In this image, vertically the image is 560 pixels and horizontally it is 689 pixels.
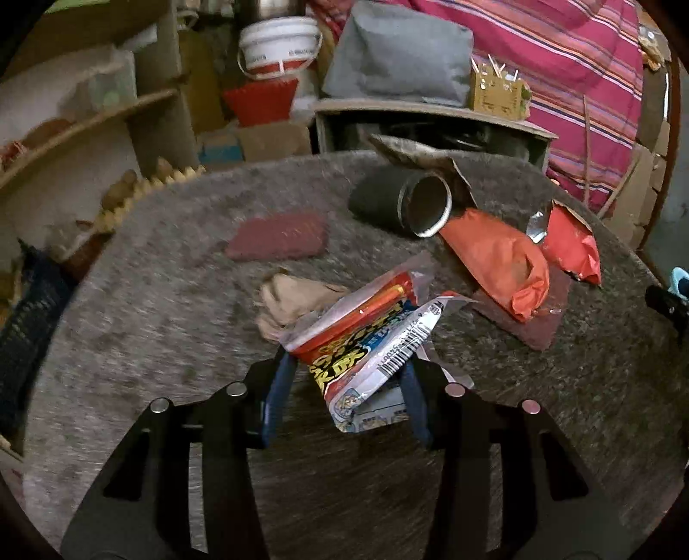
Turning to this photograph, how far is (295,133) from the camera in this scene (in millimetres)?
591

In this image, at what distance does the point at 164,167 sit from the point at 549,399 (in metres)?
0.88

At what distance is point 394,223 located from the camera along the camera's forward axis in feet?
0.72

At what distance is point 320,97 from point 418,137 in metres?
0.39

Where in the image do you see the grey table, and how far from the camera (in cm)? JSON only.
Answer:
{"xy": [172, 301], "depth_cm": 18.8}

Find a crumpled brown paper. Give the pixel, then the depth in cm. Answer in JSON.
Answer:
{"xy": [293, 297], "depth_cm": 14.6}

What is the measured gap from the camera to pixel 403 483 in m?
0.10

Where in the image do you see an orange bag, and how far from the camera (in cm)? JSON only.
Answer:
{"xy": [495, 258], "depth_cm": 16.3}

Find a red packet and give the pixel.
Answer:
(573, 245)

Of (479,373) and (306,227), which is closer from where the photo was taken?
(479,373)

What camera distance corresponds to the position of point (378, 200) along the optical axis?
0.733ft

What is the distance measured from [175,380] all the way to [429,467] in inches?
6.16

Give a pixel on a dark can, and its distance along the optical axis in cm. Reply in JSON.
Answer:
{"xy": [405, 202], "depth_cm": 20.3}

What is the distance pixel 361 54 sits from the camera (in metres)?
0.64

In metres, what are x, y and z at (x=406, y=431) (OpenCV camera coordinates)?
(0.031, 0.079, 0.115)

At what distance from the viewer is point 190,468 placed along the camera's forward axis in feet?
0.32

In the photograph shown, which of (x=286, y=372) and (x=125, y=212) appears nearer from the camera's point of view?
(x=286, y=372)

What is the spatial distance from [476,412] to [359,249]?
17.4 cm

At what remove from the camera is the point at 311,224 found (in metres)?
0.23

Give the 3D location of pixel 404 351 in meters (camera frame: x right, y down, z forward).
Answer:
(0.022, 0.028, 0.094)

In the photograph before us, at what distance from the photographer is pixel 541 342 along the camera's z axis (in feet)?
0.43

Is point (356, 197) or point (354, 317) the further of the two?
point (356, 197)
